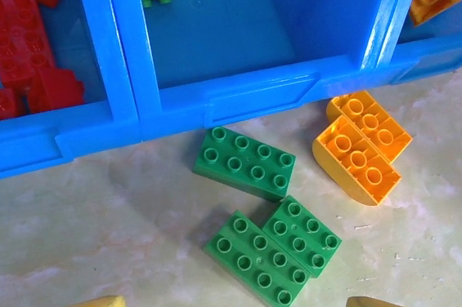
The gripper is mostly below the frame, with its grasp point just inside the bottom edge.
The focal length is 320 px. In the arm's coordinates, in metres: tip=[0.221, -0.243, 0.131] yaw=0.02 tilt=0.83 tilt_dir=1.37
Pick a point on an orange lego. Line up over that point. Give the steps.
Orange lego: at (343, 151)
Spot straight below the gripper: (192, 290)
Gap right in the picture ≈ 0.099 m
Gap up in the picture ≈ 0.097 m
Picture right, in the arm's axes = (cos(yaw), sin(yaw)) = (cos(0.02), sin(0.02)) = (1.000, 0.020)
Picture up, in the arm's axes = (-sin(yaw), cos(yaw)) = (-0.020, 1.000)
Move = gap right × picture right + gap up × picture up = 0.099 × (1.000, 0.020) + 0.097 × (-0.020, 1.000) = (0.097, 0.099) m
New position = tip + move = (0.221, -0.243) + (0.097, 0.099) = (0.318, -0.144) m
Length of the move = √(0.097² + 0.099²) = 0.139 m
Lined up before moving (within 0.02 m)? 0.139 ≥ 0.02, so no
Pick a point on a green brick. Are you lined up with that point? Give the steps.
Green brick: at (243, 249)
Spot straight below the gripper: (192, 290)
Gap right in the picture ≈ 0.028 m
Gap up in the picture ≈ 0.025 m
Picture right, in the arm's axes = (cos(yaw), sin(yaw)) = (cos(0.02), sin(0.02)) = (1.000, 0.020)
Picture up, in the arm's axes = (-sin(yaw), cos(yaw)) = (-0.020, 1.000)
Move = gap right × picture right + gap up × picture up = 0.028 × (1.000, 0.020) + 0.025 × (-0.020, 1.000) = (0.028, 0.026) m
New position = tip + move = (0.221, -0.243) + (0.028, 0.026) = (0.249, -0.217) m
Length of the move = √(0.028² + 0.026²) = 0.038 m
Lined up (within 0.02 m)? 0.038 ≥ 0.02, so no
